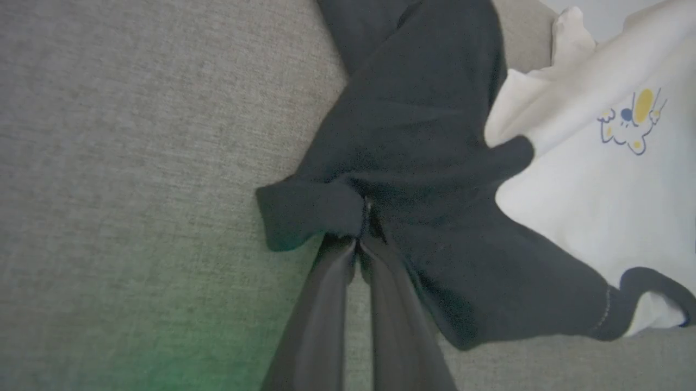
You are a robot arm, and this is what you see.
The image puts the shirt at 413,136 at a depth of 14.2cm.
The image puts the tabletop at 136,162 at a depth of 9.4cm.
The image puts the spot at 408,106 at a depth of 14.4cm.
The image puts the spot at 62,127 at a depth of 8.9cm.
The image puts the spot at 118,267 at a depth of 8.5cm.
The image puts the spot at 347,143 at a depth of 12.8cm.
